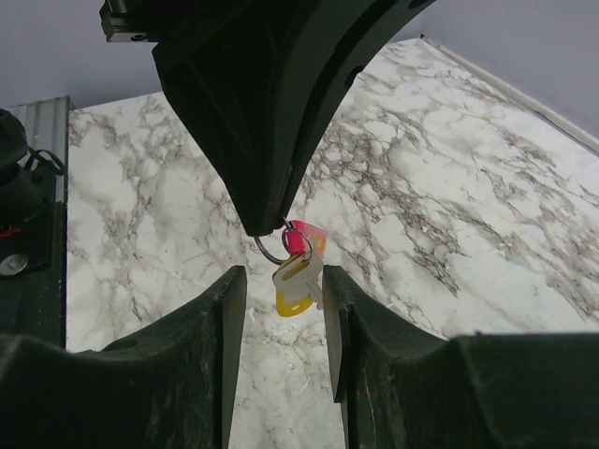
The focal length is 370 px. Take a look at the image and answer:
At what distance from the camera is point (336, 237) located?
43.1 centimetres

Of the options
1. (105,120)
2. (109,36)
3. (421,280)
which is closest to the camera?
(109,36)

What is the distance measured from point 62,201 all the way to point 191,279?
228 mm

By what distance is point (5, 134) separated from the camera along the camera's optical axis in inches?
14.58

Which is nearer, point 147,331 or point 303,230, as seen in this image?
point 147,331

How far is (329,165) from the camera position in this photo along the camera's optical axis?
0.515 metres

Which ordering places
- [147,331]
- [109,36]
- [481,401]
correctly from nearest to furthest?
1. [481,401]
2. [147,331]
3. [109,36]

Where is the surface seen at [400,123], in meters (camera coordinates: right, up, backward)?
(0.156, 0.163, -0.579)

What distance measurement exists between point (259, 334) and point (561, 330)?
0.949ft

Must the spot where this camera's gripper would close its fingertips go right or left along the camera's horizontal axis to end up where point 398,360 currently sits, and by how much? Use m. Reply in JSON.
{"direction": "right", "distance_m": 0.019}

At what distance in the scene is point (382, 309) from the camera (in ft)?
0.317

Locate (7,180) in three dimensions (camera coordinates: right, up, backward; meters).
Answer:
(-0.330, 0.052, -0.409)

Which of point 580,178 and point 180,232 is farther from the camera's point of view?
point 580,178

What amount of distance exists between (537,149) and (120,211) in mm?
585

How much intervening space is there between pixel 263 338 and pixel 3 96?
0.630 m

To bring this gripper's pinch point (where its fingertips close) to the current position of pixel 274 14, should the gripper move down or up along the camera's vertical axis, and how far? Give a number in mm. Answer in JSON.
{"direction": "up", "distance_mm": 78}

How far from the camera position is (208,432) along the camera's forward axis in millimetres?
84

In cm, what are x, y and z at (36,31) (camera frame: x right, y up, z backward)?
(-41.5, 30.5, -56.9)

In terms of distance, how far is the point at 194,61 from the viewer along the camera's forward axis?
130 millimetres

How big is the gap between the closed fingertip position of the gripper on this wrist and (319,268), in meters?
0.029

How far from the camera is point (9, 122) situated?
0.368 meters

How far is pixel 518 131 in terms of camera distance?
561 mm

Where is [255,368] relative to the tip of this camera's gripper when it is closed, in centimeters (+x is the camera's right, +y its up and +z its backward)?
(-3.5, -11.0, -18.4)

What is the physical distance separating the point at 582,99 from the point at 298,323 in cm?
55.6

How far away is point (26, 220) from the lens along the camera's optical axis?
444mm

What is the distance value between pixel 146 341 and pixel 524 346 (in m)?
0.067

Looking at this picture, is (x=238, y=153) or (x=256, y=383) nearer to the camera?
(x=238, y=153)
